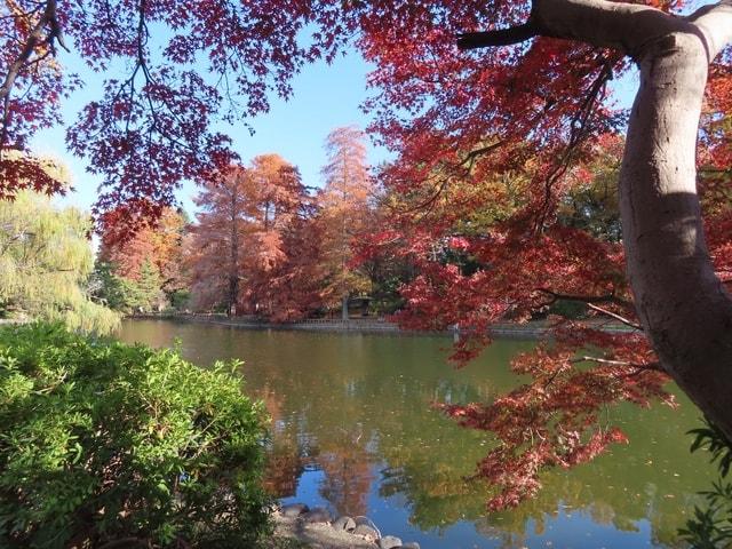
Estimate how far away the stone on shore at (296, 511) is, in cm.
440.4
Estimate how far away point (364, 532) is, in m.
3.998
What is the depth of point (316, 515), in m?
4.293
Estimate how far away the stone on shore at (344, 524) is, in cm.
412.1
